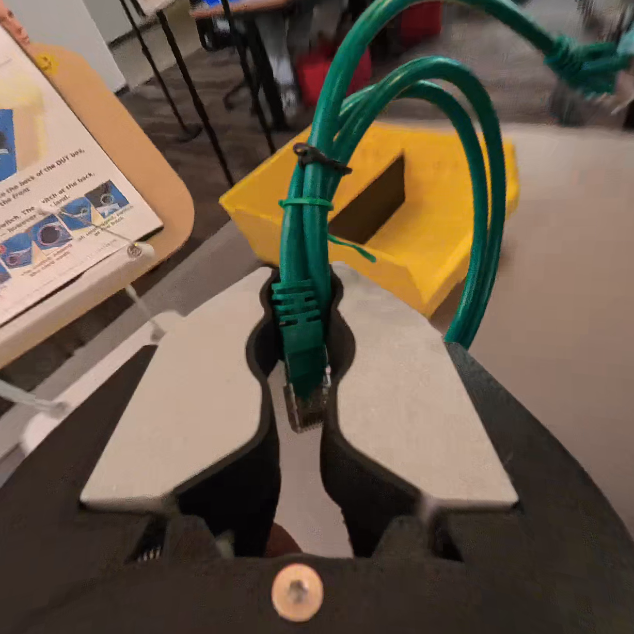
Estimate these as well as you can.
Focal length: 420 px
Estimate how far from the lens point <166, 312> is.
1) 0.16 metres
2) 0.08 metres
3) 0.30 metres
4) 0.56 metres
4)

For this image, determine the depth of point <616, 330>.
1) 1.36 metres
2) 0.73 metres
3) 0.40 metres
3)

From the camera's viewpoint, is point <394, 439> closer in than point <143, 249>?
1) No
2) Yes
2)

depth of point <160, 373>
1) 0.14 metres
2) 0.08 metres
2)

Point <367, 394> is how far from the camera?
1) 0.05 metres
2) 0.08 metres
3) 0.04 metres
2)

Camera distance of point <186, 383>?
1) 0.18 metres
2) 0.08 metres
2)

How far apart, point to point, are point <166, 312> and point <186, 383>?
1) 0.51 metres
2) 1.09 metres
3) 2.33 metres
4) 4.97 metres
1)

